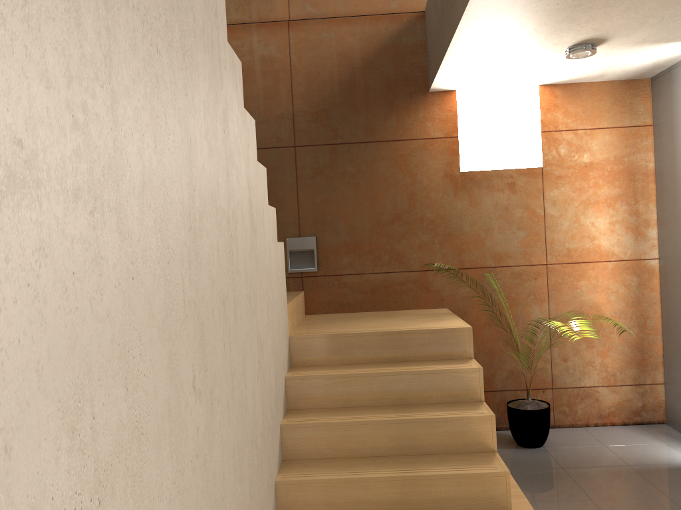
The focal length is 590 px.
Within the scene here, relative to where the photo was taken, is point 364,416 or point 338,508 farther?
point 364,416

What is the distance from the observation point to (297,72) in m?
4.37

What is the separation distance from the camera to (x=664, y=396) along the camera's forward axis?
4.31 m

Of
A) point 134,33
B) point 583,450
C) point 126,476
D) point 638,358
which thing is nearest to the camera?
point 126,476

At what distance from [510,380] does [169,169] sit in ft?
11.7

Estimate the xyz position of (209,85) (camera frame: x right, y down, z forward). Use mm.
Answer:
(-405, -524, 1820)

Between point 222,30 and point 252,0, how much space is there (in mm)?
2691

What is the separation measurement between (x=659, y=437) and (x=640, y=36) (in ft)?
8.65

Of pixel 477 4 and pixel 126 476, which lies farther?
pixel 477 4

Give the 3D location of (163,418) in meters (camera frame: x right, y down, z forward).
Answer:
(-0.38, 0.35, 1.27)

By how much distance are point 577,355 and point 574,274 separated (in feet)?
1.96

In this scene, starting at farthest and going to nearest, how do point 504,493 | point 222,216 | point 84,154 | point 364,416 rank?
point 364,416 > point 504,493 > point 222,216 > point 84,154

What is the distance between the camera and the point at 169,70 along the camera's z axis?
144 centimetres

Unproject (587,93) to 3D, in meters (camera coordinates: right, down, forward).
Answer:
(1.80, -1.18, 4.30)

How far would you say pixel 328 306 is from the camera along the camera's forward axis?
4.38 metres

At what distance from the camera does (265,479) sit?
241 cm

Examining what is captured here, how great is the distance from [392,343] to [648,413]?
89.4 inches

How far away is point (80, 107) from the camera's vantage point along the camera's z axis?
0.95 m

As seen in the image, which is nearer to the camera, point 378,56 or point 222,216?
point 222,216

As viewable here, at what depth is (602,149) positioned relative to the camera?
430 centimetres

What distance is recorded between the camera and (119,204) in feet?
3.58

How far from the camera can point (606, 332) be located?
14.2 ft

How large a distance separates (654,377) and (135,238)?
13.9 ft
